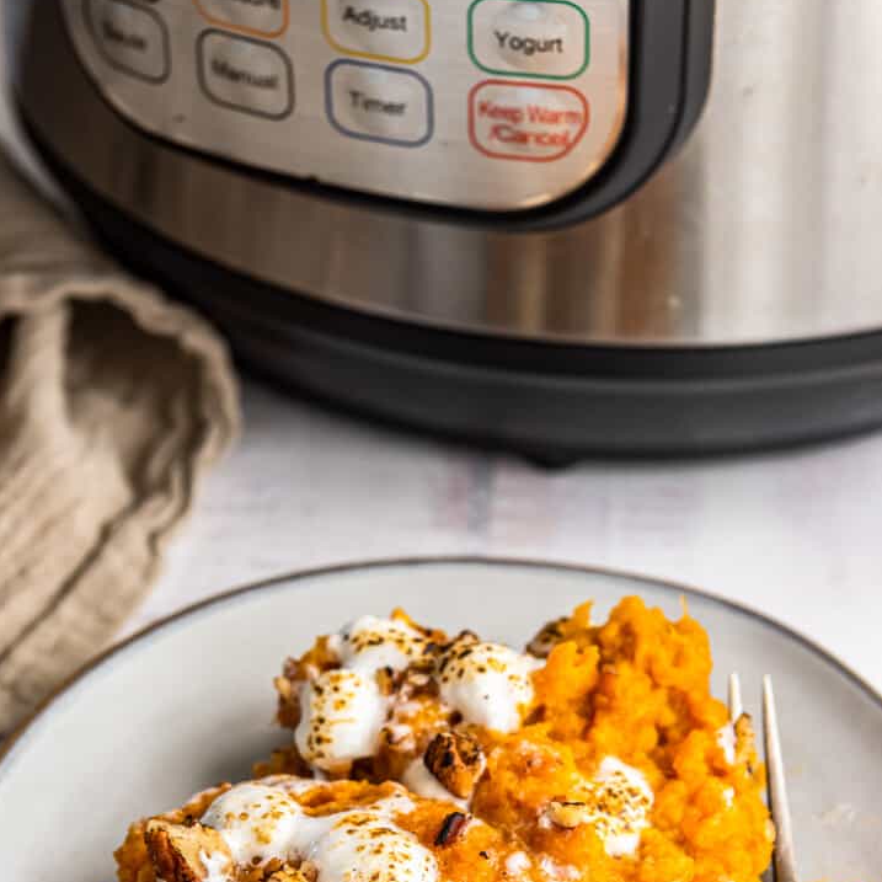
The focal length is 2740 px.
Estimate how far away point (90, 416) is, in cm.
66.0
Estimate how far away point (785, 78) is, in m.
0.543
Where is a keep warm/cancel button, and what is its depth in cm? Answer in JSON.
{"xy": [527, 119], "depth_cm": 55.1}
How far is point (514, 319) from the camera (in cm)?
58.2
